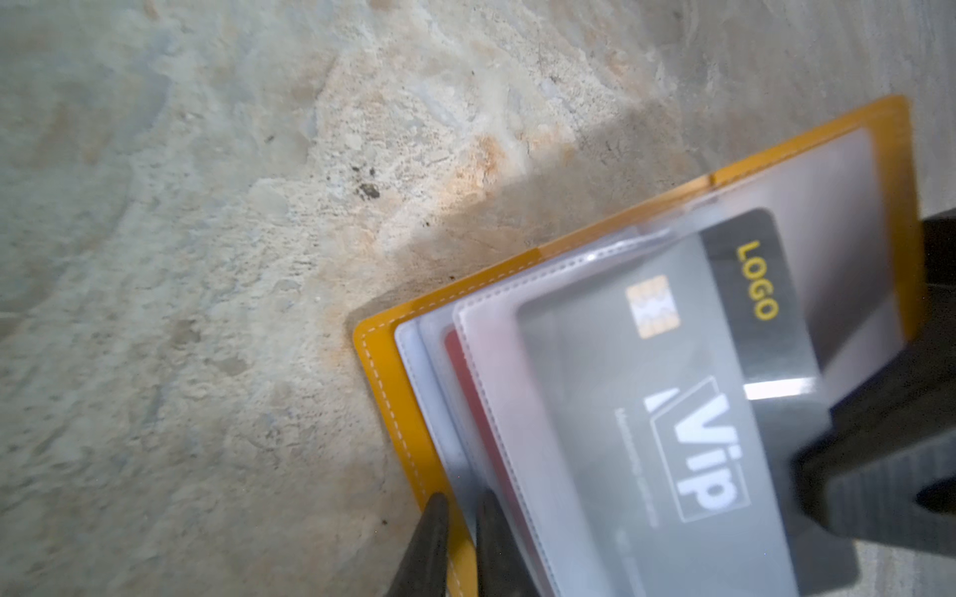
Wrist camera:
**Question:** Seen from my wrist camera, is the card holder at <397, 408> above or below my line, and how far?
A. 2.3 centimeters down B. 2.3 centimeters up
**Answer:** B

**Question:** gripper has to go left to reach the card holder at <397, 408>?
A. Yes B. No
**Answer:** A

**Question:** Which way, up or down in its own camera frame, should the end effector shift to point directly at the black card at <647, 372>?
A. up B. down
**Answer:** A

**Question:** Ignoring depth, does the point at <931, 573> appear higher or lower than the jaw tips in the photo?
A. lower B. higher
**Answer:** A

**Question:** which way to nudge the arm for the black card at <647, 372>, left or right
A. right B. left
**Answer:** A

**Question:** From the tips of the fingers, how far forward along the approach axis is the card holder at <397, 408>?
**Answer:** 1.3 centimeters.

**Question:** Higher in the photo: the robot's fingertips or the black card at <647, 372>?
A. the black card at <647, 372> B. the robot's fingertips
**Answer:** A

